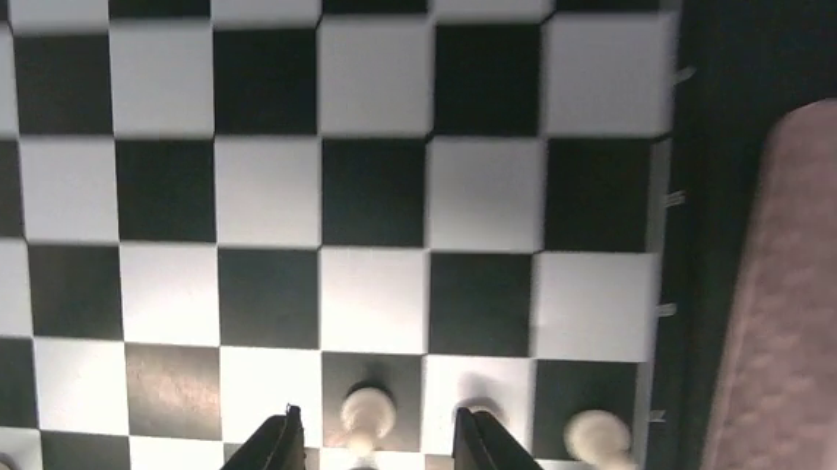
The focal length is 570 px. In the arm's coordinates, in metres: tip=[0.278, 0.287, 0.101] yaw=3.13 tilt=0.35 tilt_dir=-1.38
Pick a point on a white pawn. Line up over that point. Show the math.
White pawn: at (598, 440)
Where the gripper would land: (397, 329)
Offset right in the picture ≈ 0.057 m
Offset up in the picture ≈ -0.028 m
Picture right, in the arm's axes = (cos(yaw), sin(yaw)) = (cos(3.13), sin(3.13)) = (-1.000, 0.012)
Picture up, in the arm's axes = (-sin(yaw), cos(yaw)) = (-0.012, -1.000)
Move = offset right × picture right + offset up × picture up = 0.057 × (-1.000, 0.012) + (-0.028) × (-0.012, -1.000) = (-0.057, 0.029) m
Target = tip + move = (0.278, 0.287) + (-0.057, 0.029) = (0.221, 0.316) m
Length of the move = √((-0.057)² + 0.029²) = 0.064 m
Lined up before moving (within 0.02 m)? 0.064 ≥ 0.02, so no
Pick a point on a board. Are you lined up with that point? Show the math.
Board: at (250, 155)
Where the gripper would land: (397, 329)
Offset right in the picture ≈ -0.043 m
Offset up in the picture ≈ 0.052 m
Picture right, in the arm's axes = (cos(yaw), sin(yaw)) = (cos(3.13), sin(3.13)) = (-1.000, 0.012)
Picture up, in the arm's axes = (-sin(yaw), cos(yaw)) = (-0.012, -1.000)
Move = offset right × picture right + offset up × picture up = -0.043 × (-1.000, 0.012) + 0.052 × (-0.012, -1.000) = (0.042, -0.053) m
Target = tip + move = (0.278, 0.287) + (0.042, -0.053) = (0.320, 0.234) m
Length of the move = √(0.042² + (-0.053)²) = 0.068 m
Lined up (within 0.02 m)? 0.068 ≥ 0.02, so no
